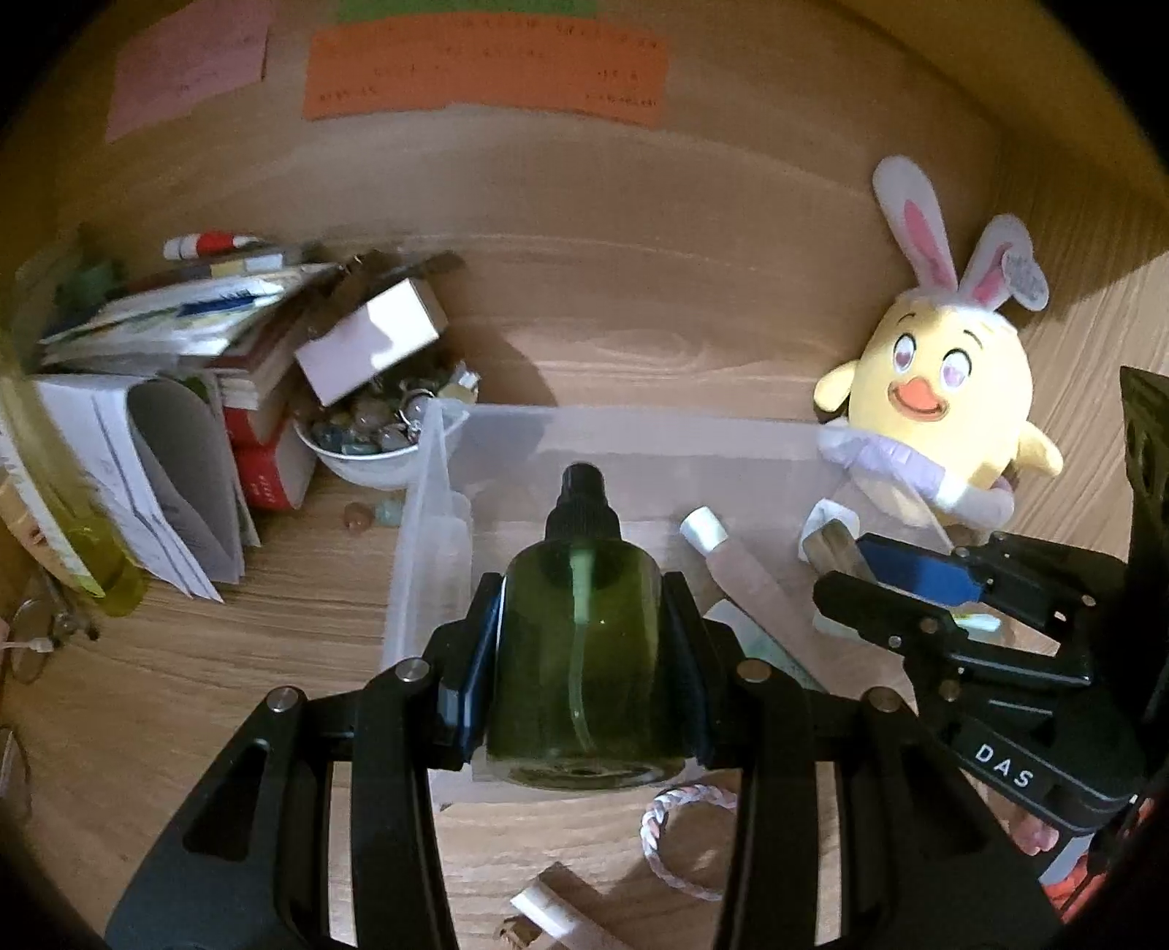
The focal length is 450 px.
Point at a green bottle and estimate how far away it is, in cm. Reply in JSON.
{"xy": [582, 717], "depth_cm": 7.5}
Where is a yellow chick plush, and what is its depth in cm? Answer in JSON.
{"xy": [939, 381], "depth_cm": 22.4}
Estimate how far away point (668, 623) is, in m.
0.098
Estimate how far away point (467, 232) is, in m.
0.234
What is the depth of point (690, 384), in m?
0.335
